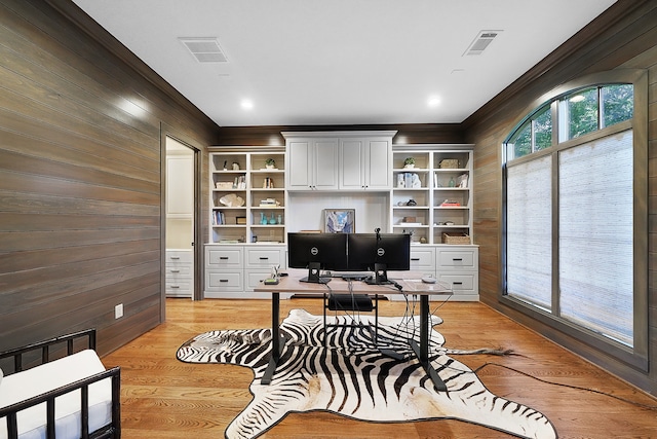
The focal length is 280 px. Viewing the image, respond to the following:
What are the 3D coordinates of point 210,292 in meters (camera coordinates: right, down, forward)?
(-1.81, 1.12, 4.34)

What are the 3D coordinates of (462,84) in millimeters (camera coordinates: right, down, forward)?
(1557, -1563, 3281)

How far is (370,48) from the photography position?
8.46ft

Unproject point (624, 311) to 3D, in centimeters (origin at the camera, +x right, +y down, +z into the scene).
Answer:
(225, 69, 214)

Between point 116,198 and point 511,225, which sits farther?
point 511,225

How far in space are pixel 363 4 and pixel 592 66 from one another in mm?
2004

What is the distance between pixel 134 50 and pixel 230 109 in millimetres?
1437

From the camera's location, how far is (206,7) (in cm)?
208

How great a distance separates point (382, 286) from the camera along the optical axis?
7.28 ft

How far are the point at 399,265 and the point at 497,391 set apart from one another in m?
1.09

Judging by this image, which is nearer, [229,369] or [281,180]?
[229,369]

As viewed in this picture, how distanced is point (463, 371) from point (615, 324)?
4.06 ft

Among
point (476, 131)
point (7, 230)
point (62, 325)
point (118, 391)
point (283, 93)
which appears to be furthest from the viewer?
point (476, 131)

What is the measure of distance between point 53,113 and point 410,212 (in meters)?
4.33

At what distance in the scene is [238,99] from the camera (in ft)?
12.0

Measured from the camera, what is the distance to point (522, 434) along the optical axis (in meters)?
1.60

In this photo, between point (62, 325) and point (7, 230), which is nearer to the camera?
point (7, 230)

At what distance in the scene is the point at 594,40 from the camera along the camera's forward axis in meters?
2.32

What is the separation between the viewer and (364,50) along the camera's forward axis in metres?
2.61

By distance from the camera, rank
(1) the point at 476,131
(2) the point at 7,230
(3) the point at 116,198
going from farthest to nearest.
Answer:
(1) the point at 476,131, (3) the point at 116,198, (2) the point at 7,230

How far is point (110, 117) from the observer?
8.29 ft

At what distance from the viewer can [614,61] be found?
7.17ft

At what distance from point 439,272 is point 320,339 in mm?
2266
